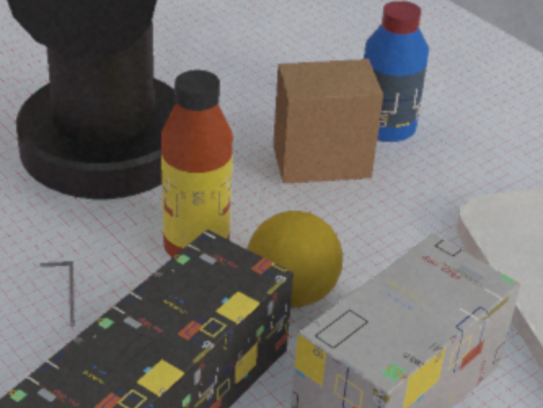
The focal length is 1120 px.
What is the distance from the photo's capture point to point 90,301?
781mm

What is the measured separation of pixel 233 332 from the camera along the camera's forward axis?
670mm

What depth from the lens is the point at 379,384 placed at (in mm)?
632

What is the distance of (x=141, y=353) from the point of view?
2.119 ft

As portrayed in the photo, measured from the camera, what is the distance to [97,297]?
0.784 meters

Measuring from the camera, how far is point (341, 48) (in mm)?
1062

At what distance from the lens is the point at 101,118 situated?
854 millimetres

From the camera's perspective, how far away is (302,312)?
2.569 feet
